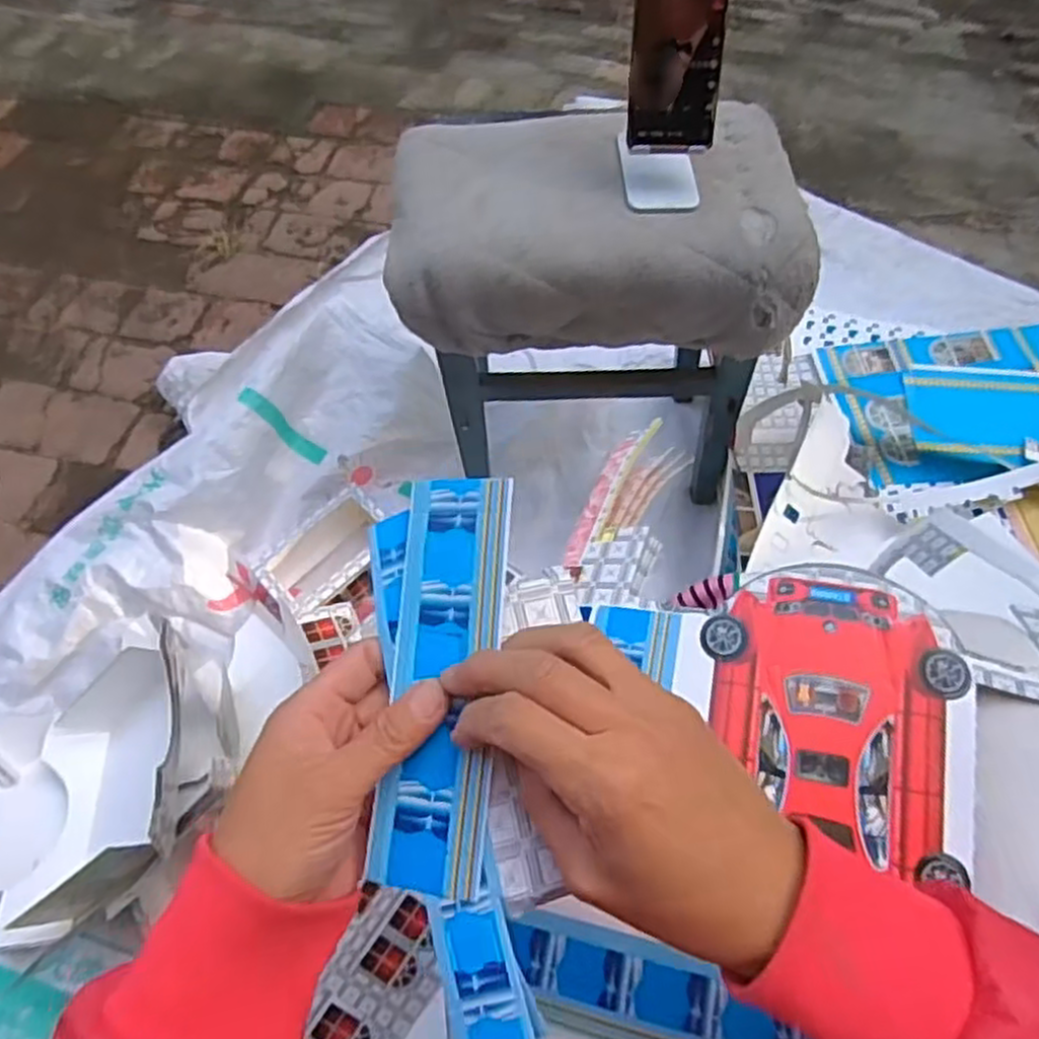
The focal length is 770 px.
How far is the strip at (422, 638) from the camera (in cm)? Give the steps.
Edge pixels: (444, 480), (412, 894)
Actual size ~ 17.5 cm
Size in pixels = sqrt((444 - 412)**2 + (894 - 480)**2) = 415 px
Depth = focal length * actual size / size in pixels = 770 * 17.5 / 415 = 32.5 cm
